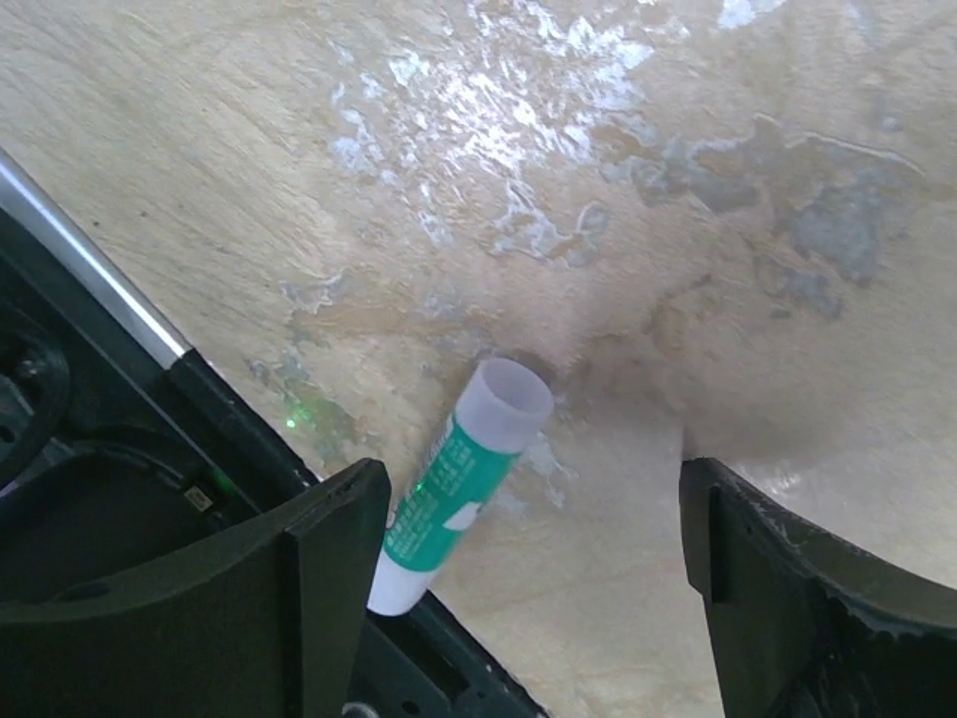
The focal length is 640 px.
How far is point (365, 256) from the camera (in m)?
0.153
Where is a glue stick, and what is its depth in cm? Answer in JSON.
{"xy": [459, 491], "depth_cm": 15.0}
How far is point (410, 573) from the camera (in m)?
0.165
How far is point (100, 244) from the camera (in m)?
0.170
